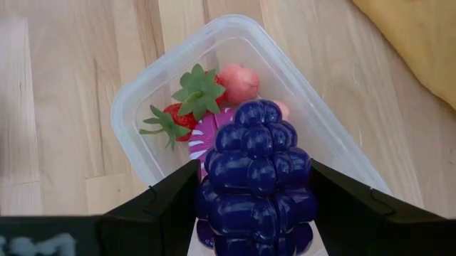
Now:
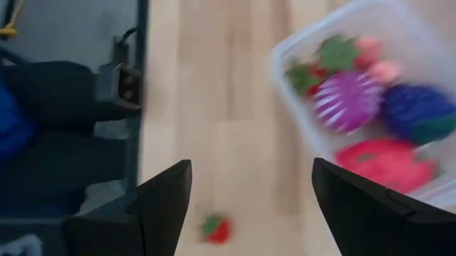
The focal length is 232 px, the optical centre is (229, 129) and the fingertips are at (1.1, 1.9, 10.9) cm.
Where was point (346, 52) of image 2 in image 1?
[208, 88]
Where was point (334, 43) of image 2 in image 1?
[194, 76]
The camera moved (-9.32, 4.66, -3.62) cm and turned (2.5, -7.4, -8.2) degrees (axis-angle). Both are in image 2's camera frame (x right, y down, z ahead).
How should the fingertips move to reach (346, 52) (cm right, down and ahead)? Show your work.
Match in image 1: (208, 88)
Lens distortion: small
With the camera's turn undone = (208, 88) rotated by (-2.5, 7.4, 8.2) degrees = (243, 98)
Shift in x = 243 − 346 = -103 px
Pixels from centre = 243 − 229 = 14 px
Depth = (focal length × move right − pixels from centre × move ahead) / shift = (232 × (-9.32) − 14 × (-3.62)) / (-103) = (-2162.24 − (-50.68)) / (-103) = -2111.56 / (-103) = 20.5 cm
Right of the camera ≈ 10.5 cm
Down from the camera ≈ -6.9 cm
From the fingertips = (right, down, depth) − fingertips = (10.5, -6.9, 20.5) − (1.1, 1.9, 10.9) = (9.4, -8.8, 9.6) cm
Between the fingers? no
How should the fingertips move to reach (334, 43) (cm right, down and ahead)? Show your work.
Match in image 1: (194, 76)
Lens distortion: small
With the camera's turn undone = (194, 76) rotated by (-2.5, 7.4, 8.2) degrees = (231, 85)
Shift in x = 231 − 334 = -103 px
Pixels from centre = 231 − 229 = 2 px
Depth = (focal length × move right − pixels from centre × move ahead) / shift = (232 × (-9.32) − 2 × (-3.62)) / (-103) = (-2162.24 − (-7.24)) / (-103) = -2155 / (-103) = 20.9 cm
Right of the camera ≈ 9.6 cm
Down from the camera ≈ -7.9 cm
From the fingertips = (right, down, depth) − fingertips = (9.6, -7.9, 20.9) − (1.1, 1.9, 10.9) = (8.5, -9.8, 10.0) cm
Between the fingers? no
